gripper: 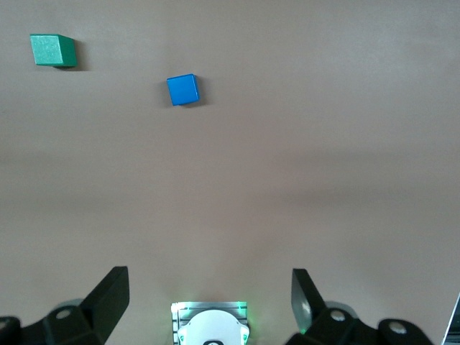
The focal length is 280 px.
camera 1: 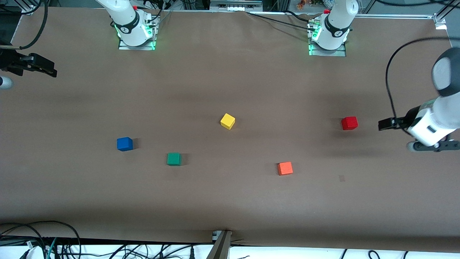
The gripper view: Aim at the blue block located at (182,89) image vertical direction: up
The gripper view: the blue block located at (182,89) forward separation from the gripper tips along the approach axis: 0.371 meters
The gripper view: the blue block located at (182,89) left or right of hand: left
